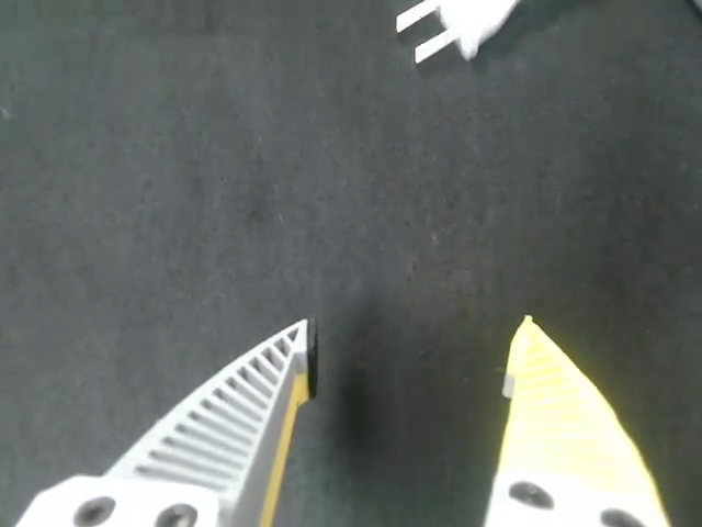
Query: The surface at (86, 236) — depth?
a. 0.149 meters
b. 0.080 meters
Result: a
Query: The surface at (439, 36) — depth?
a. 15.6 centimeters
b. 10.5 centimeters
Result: a
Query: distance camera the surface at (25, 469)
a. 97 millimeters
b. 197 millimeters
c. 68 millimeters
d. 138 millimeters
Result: d
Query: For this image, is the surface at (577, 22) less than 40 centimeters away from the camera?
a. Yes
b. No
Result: a
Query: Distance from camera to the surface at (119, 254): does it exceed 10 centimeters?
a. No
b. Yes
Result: b
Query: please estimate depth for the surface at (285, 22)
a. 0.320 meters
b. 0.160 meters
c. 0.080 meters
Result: b
